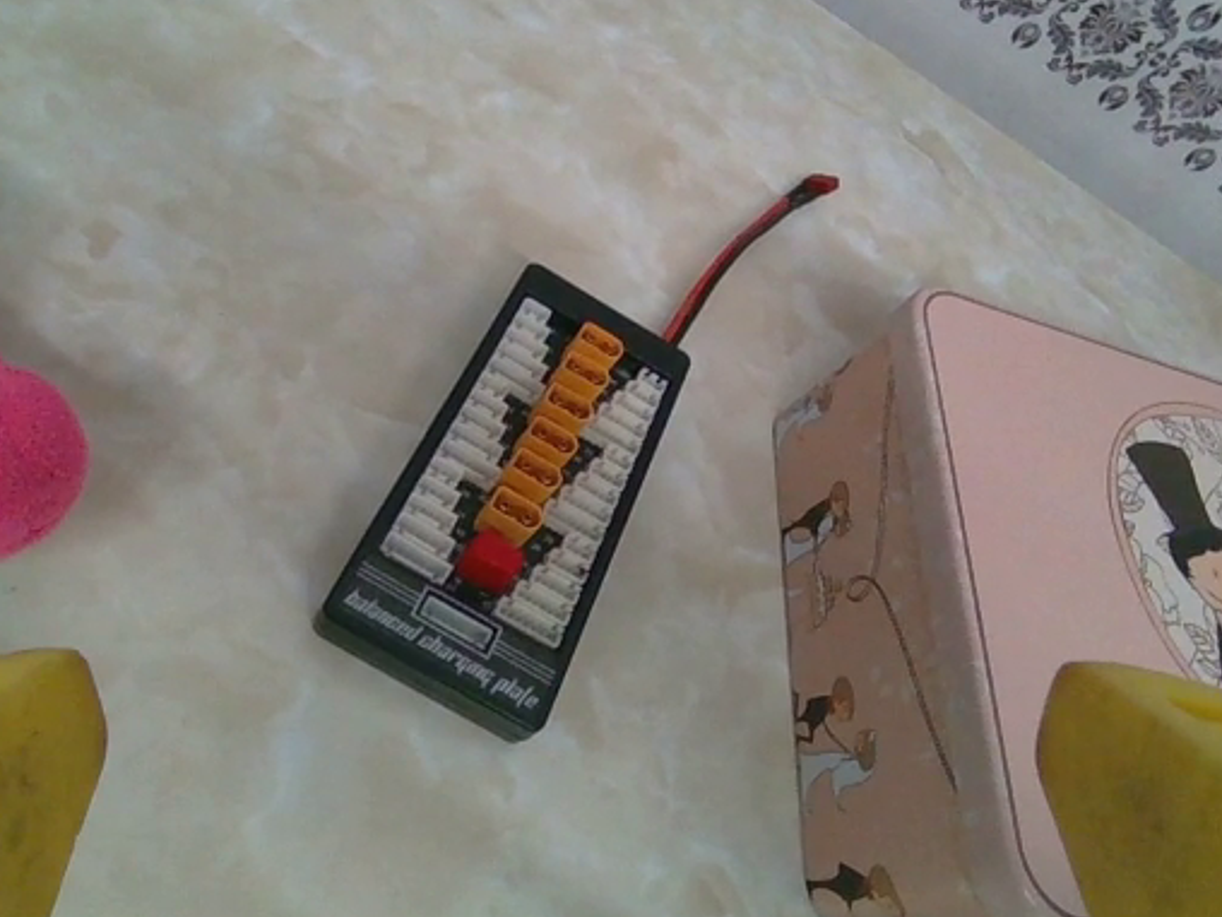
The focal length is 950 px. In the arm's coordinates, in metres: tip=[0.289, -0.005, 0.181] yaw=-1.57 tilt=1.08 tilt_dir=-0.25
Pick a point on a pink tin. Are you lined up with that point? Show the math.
Pink tin: pixel (1016, 497)
Going straight down, the gripper lands at: (278, 843)
Gap right in the picture ≈ 0.174 m
Gap up in the picture ≈ 0.089 m
Picture right, in the arm's axes = (cos(yaw), sin(yaw)) = (cos(-1.57), sin(-1.57)) = (0.001, -1.000)
Picture up, in the arm's axes = (-sin(yaw), cos(yaw)) = (1.000, 0.001)
Move = gap right · picture right + gap up · picture up = 0.174 · (0.001, -1.000) + 0.089 · (1.000, 0.001) = (0.089, -0.174) m
Goal = tip + move = (0.289, -0.005) + (0.089, -0.174) = (0.378, -0.179) m
Distance to move = √(0.089² + (-0.174)²) = 0.195 m
Lined up (within 0.02 m)? 0.195 ≥ 0.02, so no
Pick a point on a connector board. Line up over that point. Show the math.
Connector board: pixel (465, 593)
Going straight down, the gripper lands at: (278, 843)
Gap right in the picture ≈ 0.038 m
Gap up in the picture ≈ 0.064 m
Picture right, in the arm's axes = (cos(yaw), sin(yaw)) = (cos(-1.57), sin(-1.57)) = (0.001, -1.000)
Picture up, in the arm's axes = (-sin(yaw), cos(yaw)) = (1.000, 0.001)
Move = gap right · picture right + gap up · picture up = 0.038 · (0.001, -1.000) + 0.064 · (1.000, 0.001) = (0.064, -0.038) m
Goal = tip + move = (0.289, -0.005) + (0.064, -0.038) = (0.353, -0.043) m
Distance to move = √(0.064² + (-0.038)²) = 0.074 m
Lined up to begin with (within 0.02 m)? 0.074 ≥ 0.02, so no
